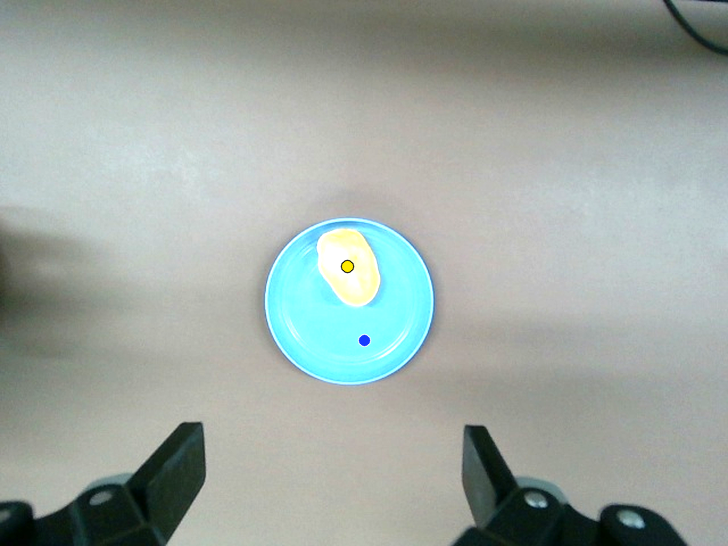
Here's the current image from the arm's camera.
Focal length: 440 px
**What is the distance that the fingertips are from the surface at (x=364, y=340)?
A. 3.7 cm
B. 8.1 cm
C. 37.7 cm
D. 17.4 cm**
C. 37.7 cm

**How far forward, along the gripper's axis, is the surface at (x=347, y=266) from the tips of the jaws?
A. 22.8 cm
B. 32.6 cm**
B. 32.6 cm

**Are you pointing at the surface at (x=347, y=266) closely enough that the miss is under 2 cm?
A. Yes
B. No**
B. No

